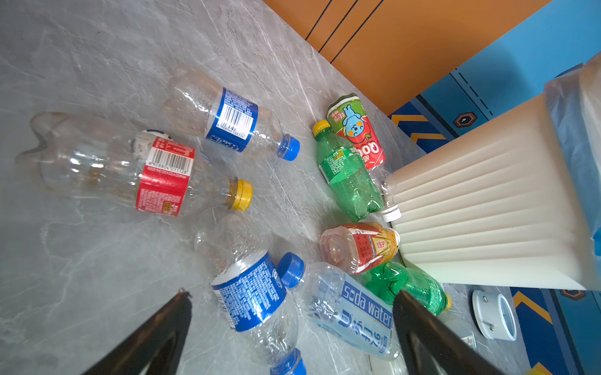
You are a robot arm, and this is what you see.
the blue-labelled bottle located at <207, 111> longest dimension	0.155 m
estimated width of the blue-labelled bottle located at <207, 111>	0.054 m
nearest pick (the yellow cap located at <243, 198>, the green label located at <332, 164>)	the yellow cap
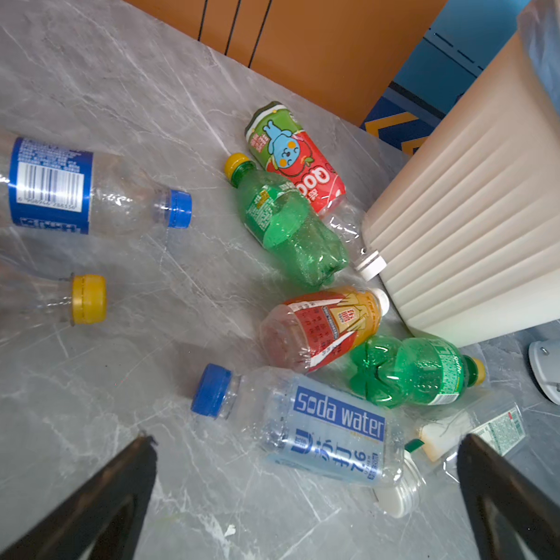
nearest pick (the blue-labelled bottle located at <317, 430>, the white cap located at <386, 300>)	the blue-labelled bottle
